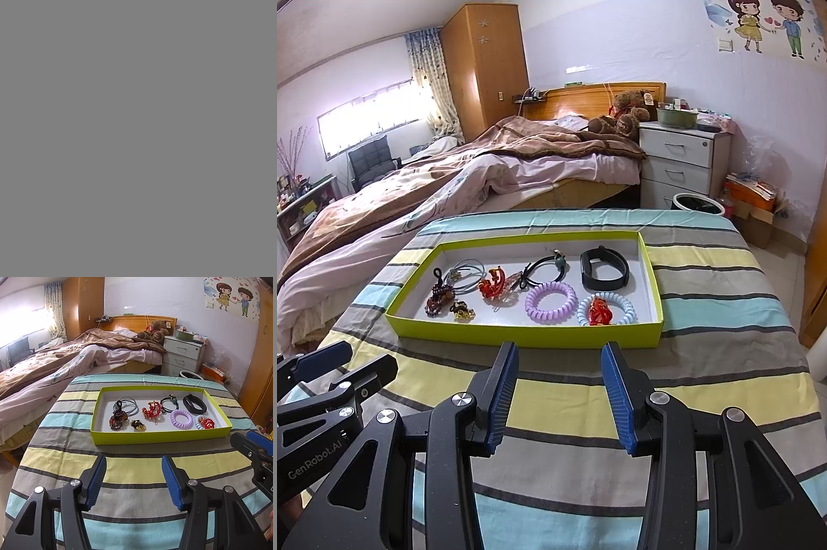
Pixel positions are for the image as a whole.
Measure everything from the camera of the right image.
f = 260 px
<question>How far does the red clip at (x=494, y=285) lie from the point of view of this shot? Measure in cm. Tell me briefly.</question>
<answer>The red clip at (x=494, y=285) has a depth from the camera of 28.3cm.</answer>
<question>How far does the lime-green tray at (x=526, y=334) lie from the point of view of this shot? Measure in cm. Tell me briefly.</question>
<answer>The lime-green tray at (x=526, y=334) has a depth from the camera of 21.4cm.</answer>
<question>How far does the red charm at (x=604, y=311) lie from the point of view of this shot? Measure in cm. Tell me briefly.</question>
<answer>The red charm at (x=604, y=311) has a depth from the camera of 22.3cm.</answer>
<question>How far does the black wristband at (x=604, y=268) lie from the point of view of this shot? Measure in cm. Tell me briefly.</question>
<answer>The black wristband at (x=604, y=268) has a depth from the camera of 30.5cm.</answer>
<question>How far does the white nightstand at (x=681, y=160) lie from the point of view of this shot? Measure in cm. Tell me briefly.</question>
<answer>The white nightstand at (x=681, y=160) has a depth from the camera of 103.7cm.</answer>
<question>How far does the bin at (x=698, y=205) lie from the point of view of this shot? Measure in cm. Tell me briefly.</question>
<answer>The bin at (x=698, y=205) has a depth from the camera of 104.0cm.</answer>
